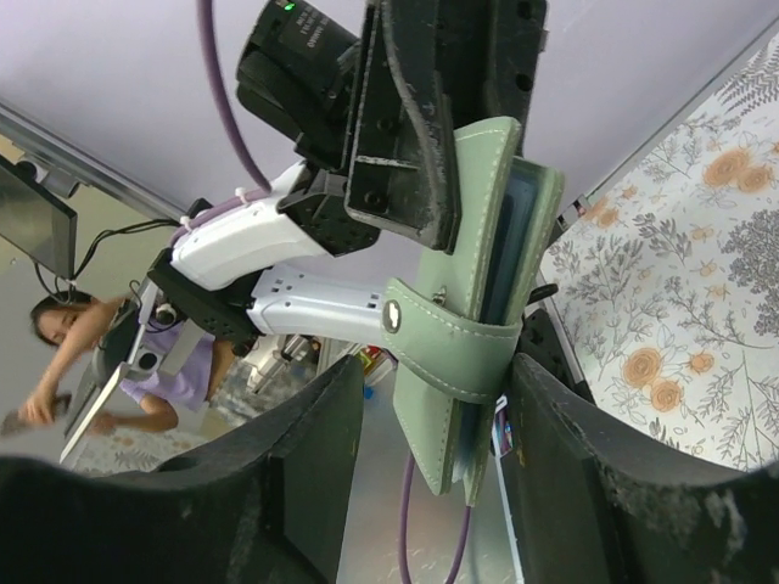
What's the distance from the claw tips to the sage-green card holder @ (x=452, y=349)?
0.015 m
